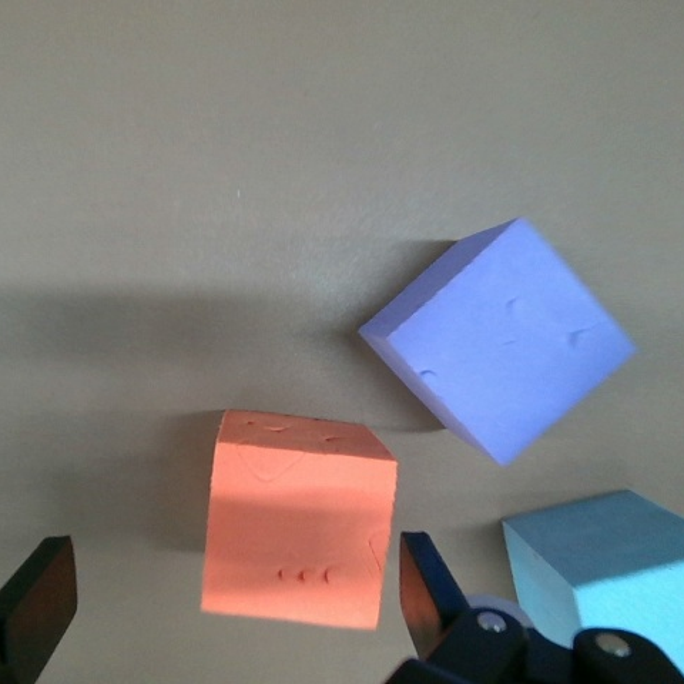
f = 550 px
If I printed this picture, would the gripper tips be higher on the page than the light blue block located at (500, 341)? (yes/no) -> no
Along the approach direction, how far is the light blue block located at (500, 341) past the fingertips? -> approximately 2 centimetres
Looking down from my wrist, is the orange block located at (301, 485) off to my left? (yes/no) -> no
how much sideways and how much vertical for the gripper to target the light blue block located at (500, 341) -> right 9 centimetres; up 6 centimetres
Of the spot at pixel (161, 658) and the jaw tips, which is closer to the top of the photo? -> the jaw tips
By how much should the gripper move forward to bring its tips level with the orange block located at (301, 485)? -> approximately 2 centimetres
